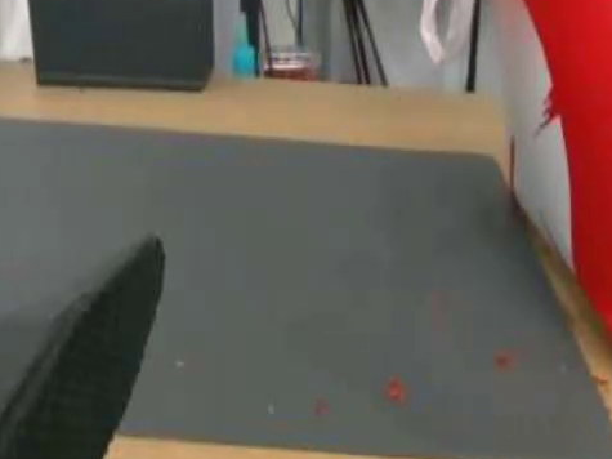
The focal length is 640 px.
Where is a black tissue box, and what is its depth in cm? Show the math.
Position in the image: (101, 31)
Edge pixels: (31, 26), (211, 33)
Apparent size = √((211 - 31)² + (33 - 26)²) = 180 px
True size ≈ 21.1 cm
Depth = focal length × true size / apparent size = 640 × 21.1 / 180 = 75.0 cm
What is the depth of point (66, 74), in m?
0.774
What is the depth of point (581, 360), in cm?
35.9
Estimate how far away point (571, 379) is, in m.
0.342
